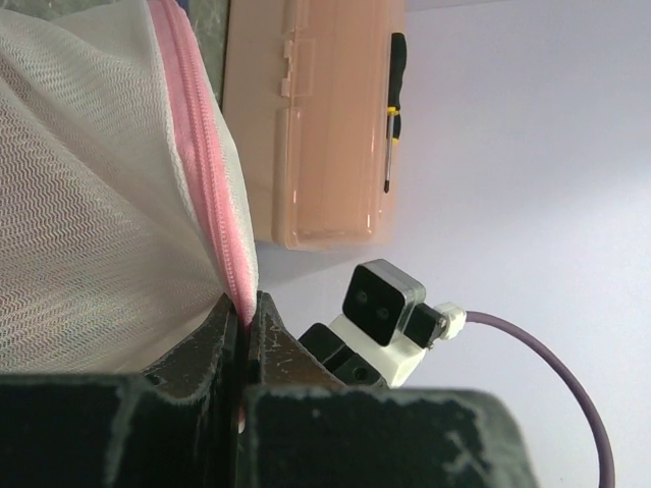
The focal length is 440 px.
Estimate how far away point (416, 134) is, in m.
0.711
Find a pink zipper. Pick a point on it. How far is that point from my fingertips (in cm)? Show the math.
Where the fingertips would meet: pixel (250, 299), depth ≈ 14.9 cm
Pink zipper: pixel (196, 137), depth ≈ 12.3 cm
Ahead = object depth - fingertip depth = 12.3 - 14.9 = -2.6 cm
Right of the fingertips ≈ -1.4 cm
Down from the fingertips ≈ -4.8 cm
Distance = √(ahead² + right² + down²) = √((-2.6)² + (-1.4)² + (-4.8)²) = 5.6 cm
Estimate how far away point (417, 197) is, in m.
0.701
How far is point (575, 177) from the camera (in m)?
0.629
